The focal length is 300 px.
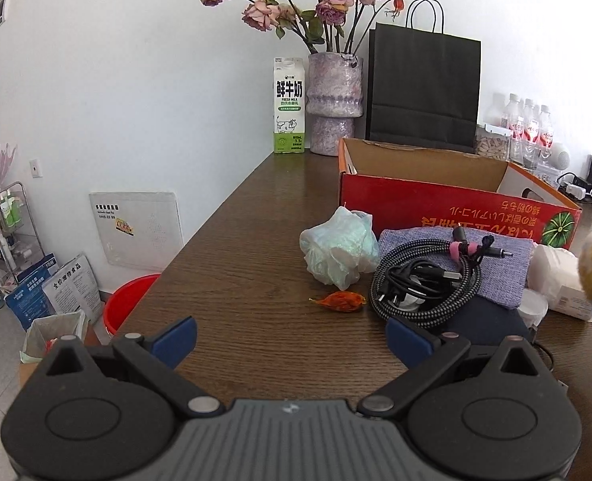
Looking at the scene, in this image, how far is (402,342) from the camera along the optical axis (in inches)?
4.58

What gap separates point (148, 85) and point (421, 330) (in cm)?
95.2

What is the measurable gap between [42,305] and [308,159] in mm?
1239

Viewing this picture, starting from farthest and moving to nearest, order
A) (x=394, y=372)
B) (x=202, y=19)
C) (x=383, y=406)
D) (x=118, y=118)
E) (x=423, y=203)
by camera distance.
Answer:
(x=118, y=118)
(x=202, y=19)
(x=423, y=203)
(x=394, y=372)
(x=383, y=406)

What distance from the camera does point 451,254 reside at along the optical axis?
8.35 inches

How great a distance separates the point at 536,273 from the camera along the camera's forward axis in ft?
0.708

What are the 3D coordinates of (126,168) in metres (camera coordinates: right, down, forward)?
(-0.579, -0.249, 0.883)

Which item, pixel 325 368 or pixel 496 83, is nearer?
pixel 325 368

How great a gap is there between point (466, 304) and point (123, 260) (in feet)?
4.016

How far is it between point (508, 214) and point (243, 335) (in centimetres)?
29.6

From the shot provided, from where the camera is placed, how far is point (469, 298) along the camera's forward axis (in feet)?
0.559

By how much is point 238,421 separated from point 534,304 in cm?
25.7

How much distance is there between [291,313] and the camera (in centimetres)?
21.8

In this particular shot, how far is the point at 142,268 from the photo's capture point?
1078 mm

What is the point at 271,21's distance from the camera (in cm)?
46.2

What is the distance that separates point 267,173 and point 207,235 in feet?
0.801

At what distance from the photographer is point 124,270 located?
111.0 cm

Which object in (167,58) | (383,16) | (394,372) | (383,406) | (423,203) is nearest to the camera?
(383,406)

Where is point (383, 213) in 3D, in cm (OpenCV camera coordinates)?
(8.8, -2.8, 29.3)

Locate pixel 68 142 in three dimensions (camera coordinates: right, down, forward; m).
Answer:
(-0.887, -0.389, 0.863)

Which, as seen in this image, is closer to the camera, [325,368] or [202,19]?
[325,368]

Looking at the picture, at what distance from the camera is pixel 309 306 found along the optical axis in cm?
22.5

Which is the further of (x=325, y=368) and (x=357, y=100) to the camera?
(x=357, y=100)
